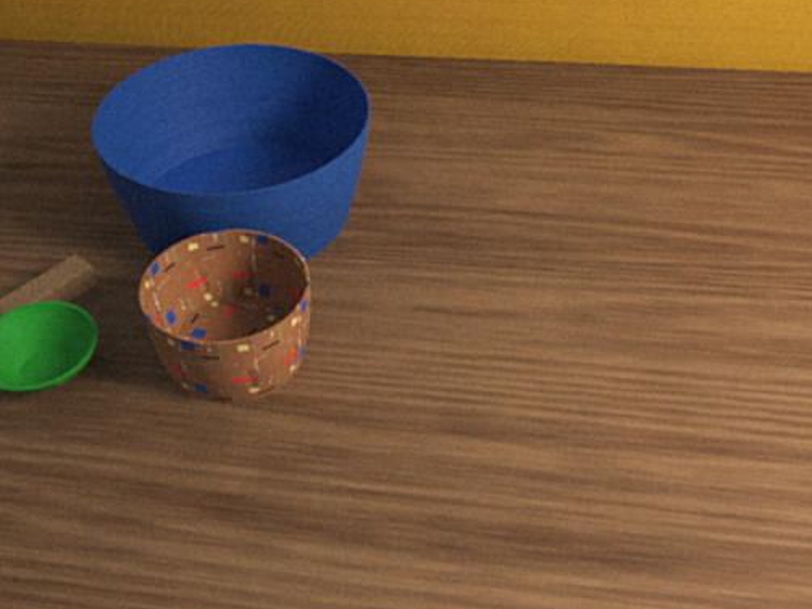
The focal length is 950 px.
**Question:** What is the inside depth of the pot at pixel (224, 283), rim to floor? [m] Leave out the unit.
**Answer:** 0.065

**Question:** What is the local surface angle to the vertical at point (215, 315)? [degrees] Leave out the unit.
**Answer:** 90

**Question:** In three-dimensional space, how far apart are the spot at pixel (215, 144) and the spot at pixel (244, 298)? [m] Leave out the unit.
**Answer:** 0.233

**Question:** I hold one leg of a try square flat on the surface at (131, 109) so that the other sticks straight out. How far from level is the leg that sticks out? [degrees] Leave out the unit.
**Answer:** 9

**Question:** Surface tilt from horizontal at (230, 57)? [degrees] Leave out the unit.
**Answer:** 84

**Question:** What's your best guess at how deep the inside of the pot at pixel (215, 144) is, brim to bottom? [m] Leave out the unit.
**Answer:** 0.100

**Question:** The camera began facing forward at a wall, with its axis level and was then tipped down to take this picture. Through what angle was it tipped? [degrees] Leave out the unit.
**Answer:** 43

